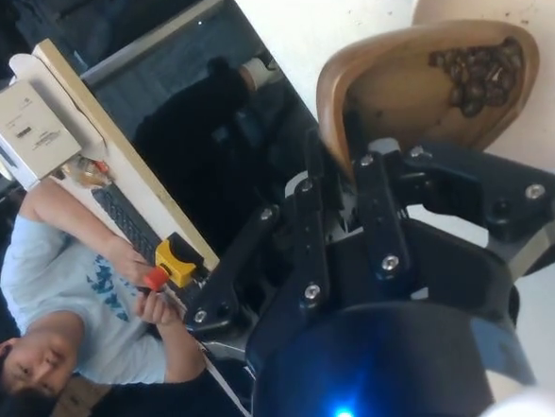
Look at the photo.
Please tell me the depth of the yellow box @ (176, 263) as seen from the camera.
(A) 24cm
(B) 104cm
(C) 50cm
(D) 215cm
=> B
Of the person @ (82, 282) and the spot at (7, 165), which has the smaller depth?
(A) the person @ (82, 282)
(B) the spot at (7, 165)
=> B
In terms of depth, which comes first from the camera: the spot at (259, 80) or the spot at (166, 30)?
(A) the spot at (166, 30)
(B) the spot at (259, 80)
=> A
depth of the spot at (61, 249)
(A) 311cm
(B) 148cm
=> B
